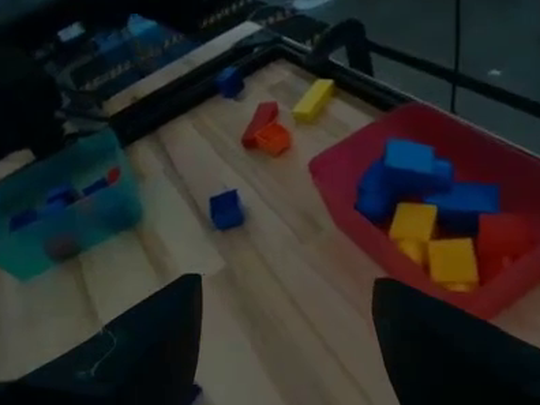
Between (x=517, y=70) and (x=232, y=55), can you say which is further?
(x=517, y=70)

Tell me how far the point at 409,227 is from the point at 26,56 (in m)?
0.50

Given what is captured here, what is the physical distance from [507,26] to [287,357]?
2.30m

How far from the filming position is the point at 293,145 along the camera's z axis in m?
0.54

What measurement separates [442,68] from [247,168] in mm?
1776

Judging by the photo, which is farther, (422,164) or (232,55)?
(232,55)

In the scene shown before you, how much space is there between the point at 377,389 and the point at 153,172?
0.39m

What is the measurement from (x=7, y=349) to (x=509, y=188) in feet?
1.60

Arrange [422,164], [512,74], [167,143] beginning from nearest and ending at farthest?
[422,164] < [167,143] < [512,74]

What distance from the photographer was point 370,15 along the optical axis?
260.4cm

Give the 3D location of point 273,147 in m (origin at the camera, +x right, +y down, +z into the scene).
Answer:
(0.003, -0.063, 0.521)

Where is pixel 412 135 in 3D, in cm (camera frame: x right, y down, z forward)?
(13.3, -6.2, 42.6)

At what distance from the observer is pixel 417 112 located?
0.42 metres

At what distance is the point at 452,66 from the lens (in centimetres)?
203.1

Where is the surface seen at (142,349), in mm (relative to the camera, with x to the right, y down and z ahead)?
(-20, 23, 66)

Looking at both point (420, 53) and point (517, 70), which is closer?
point (517, 70)

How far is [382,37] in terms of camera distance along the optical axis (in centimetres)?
238.6

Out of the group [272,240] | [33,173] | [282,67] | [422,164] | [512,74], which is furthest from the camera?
[512,74]

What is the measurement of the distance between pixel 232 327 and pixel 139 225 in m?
0.20

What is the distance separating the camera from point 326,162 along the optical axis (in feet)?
1.33

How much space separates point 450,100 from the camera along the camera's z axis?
186.1cm

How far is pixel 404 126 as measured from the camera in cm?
42.3

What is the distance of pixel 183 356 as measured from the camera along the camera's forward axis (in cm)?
8.6
